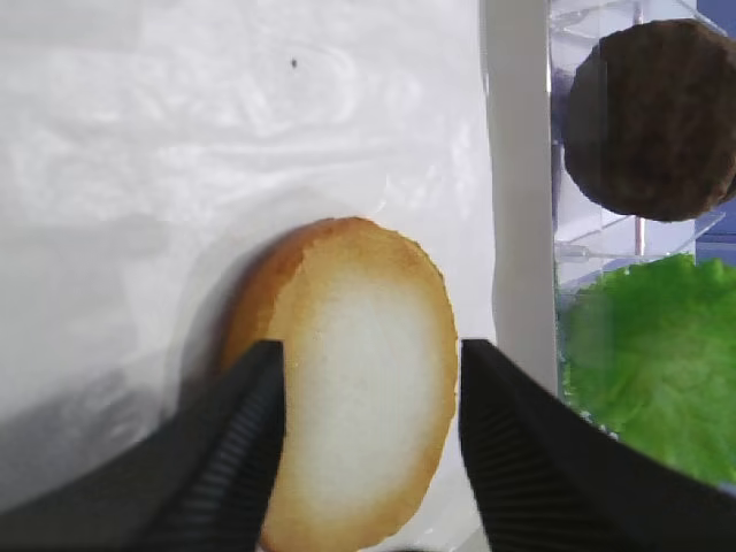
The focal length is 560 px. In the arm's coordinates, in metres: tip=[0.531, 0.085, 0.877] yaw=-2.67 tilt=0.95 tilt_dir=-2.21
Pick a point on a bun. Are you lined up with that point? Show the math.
Bun: pixel (353, 299)
Spot straight below the gripper: (236, 356)
Gap right in the image: about 0.027 m
Gap up in the image: about 0.014 m
Image right, in the arm's axes = (cos(yaw), sin(yaw)) = (cos(-2.67), sin(-2.67)) = (-0.891, -0.454)
Image up, in the arm's axes = (-sin(yaw), cos(yaw)) = (0.454, -0.891)
Move = gap right * image right + gap up * image up = 0.027 * (-0.891, -0.454) + 0.014 * (0.454, -0.891) = (-0.018, -0.025) m
New position = tip + move = (0.531, 0.085) + (-0.018, -0.025) = (0.513, 0.060) m
Distance to move = sqrt((-0.018)^2 + (-0.025)^2) = 0.031 m
Lined up (within 0.02 m)? 0.031 >= 0.02, so no
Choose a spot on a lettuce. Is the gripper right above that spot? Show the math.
Lettuce: pixel (650, 332)
Spot straight below the gripper: (236, 356)
Gap right in the image: about 0.225 m
Gap up in the image: about -0.017 m (measured in the arm's xy plane; from this camera angle, the point appears above the landing spot)
Image right, in the arm's axes = (cos(yaw), sin(yaw)) = (cos(-2.67), sin(-2.67)) = (-0.891, -0.454)
Image up, in the arm's axes = (-sin(yaw), cos(yaw)) = (0.454, -0.891)
Move = gap right * image right + gap up * image up = 0.225 * (-0.891, -0.454) + (-0.017) * (0.454, -0.891) = (-0.208, -0.087) m
New position = tip + move = (0.531, 0.085) + (-0.208, -0.087) = (0.323, -0.002) m
Distance to move = sqrt((-0.208)^2 + (-0.087)^2) = 0.225 m
Lined up (within 0.02 m)? 0.225 >= 0.02, so no
